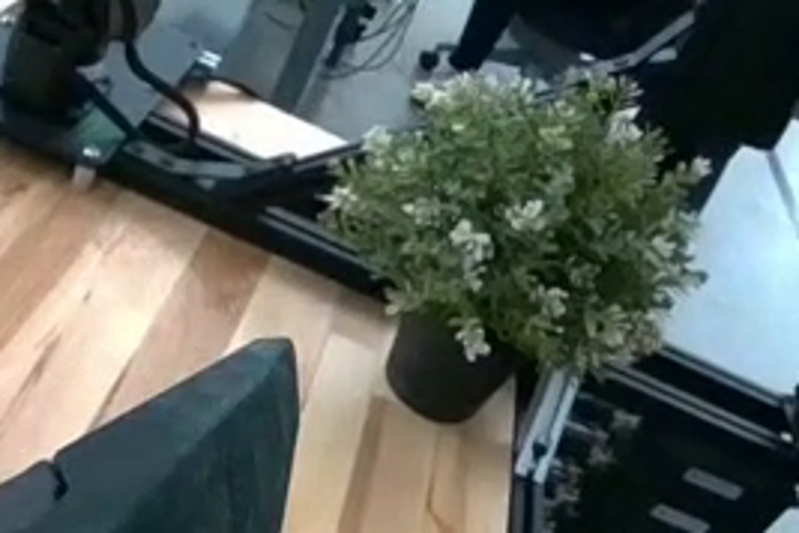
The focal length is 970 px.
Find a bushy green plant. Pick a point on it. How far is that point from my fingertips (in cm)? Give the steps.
Where the fingertips would meet: at (578, 396), depth ≈ 11.0 cm
Bushy green plant: at (513, 214), depth ≈ 47.0 cm
Ahead = object depth - fingertip depth = 47.0 - 11.0 = 36.0 cm
Right of the fingertips ≈ 0.2 cm
Down from the fingertips ≈ -2.5 cm
Straight-line distance = sqrt(ahead^2 + right^2 + down^2) = sqrt(36.0^2 + 0.2^2 + (-2.5)^2) = 36.1 cm
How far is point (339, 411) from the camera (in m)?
0.562
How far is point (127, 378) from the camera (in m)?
0.507
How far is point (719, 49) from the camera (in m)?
0.553
